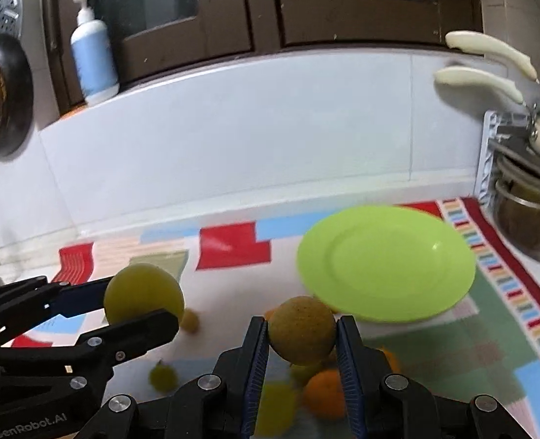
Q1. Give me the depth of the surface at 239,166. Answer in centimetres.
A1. 43.8 cm.

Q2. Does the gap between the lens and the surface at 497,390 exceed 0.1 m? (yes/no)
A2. Yes.

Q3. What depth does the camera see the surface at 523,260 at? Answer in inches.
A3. 11.9 in.

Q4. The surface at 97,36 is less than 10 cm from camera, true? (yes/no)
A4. No.

